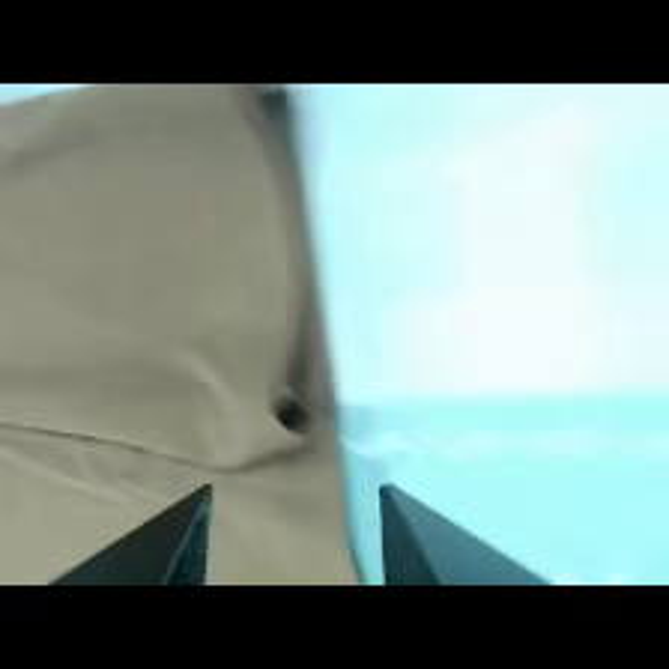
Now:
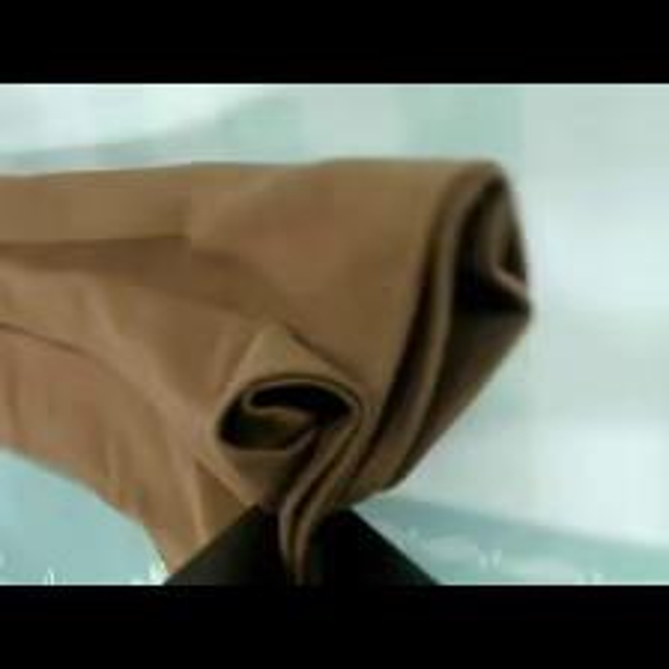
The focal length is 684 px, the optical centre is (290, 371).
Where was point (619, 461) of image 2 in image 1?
[351, 329]
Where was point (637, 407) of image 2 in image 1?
[349, 282]
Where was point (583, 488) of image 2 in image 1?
[335, 359]
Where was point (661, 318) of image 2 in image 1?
[342, 205]
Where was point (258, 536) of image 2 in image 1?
on the gripper
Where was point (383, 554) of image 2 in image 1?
on the gripper
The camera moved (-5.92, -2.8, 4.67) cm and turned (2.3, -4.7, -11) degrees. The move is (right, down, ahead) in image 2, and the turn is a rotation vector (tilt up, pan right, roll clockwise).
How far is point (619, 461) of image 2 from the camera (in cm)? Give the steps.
Same point in image 1: (351, 329)
Lens distortion: small
Without the rotation = (351, 329) rotated by (-2.3, 4.7, 11) degrees = (412, 374)
Parallax in x = 412 - 619 = -207 px
Pixels from centre = 412 - 290 = 122 px
Depth = (focal length × move right - pixels from centre × move ahead) / parallax = (684 × (-5.92) - 122 × 4.67) / (-207) = (-4049.28 - 569.74) / (-207) = -4619.02 / (-207) = 22.3 cm
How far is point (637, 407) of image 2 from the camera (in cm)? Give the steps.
Same point in image 1: (349, 282)
Lens distortion: small
Without the rotation = (349, 282) rotated by (-2.3, 4.7, 11) degrees = (419, 327)
Parallax in x = 419 - 637 = -218 px
Pixels from centre = 419 - 290 = 129 px
Depth = (focal length × move right - pixels from centre × move ahead) / parallax = (684 × (-5.92) - 129 × 4.67) / (-218) = (-4049.28 - 602.43) / (-218) = -4651.71 / (-218) = 21.3 cm
